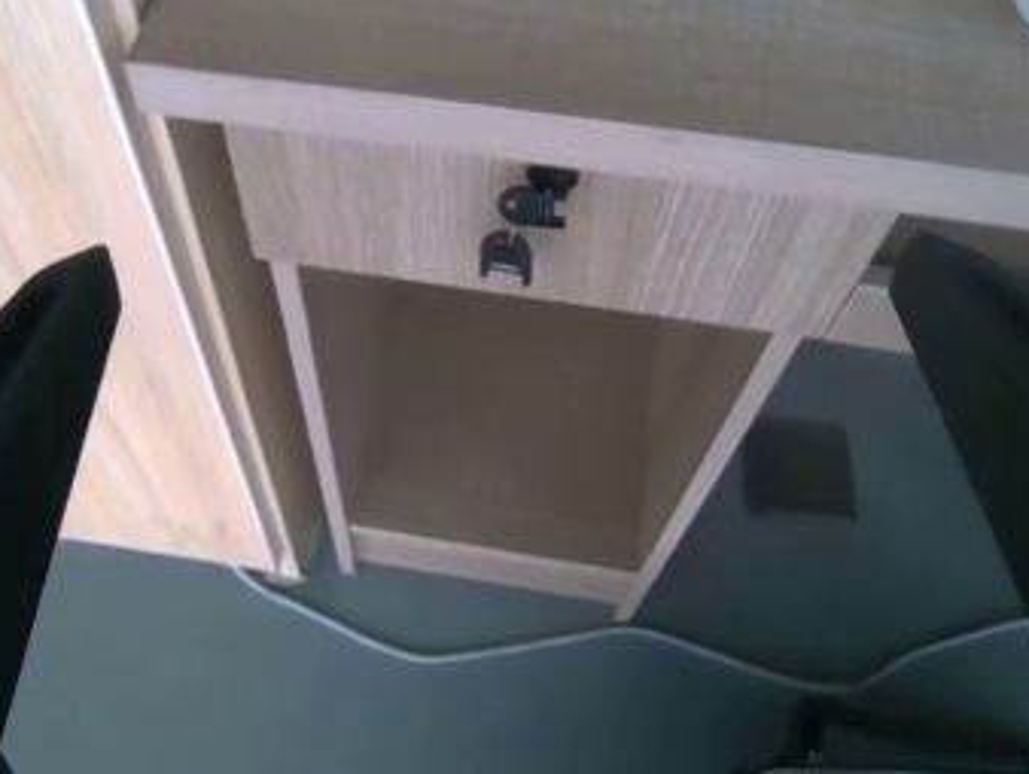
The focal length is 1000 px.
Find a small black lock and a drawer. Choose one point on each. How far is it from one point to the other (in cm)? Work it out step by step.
Small black lock: at (506, 251), depth ≈ 41.4 cm
Drawer: at (668, 251), depth ≈ 42.5 cm
Offset in the image plane ≈ 7.0 cm
Depth offset = 42.5 - 41.4 = 1.1 cm
Straight-line distance = √(offset in the image plane² + depth offset²) = √(7.0² + 1.1²) = 7.1 cm
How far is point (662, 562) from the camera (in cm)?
75.7
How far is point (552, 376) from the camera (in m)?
0.902
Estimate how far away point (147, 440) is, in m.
0.690
